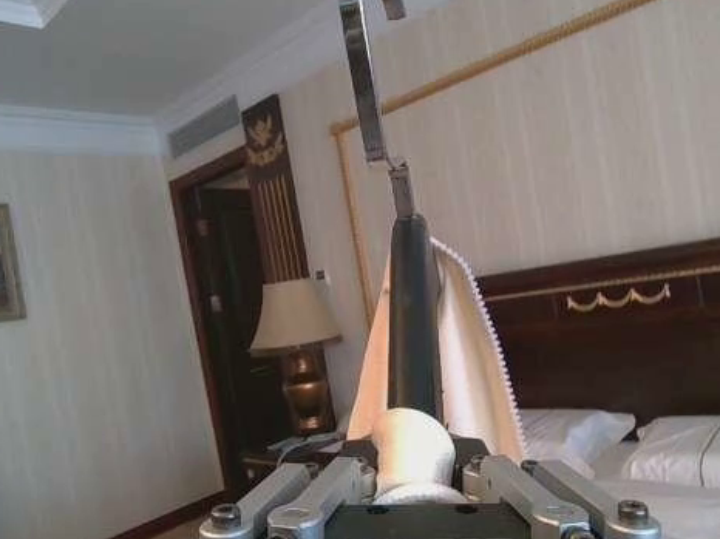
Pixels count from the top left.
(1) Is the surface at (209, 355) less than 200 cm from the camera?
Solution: no
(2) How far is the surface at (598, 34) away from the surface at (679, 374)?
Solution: Approximately 1144 mm.
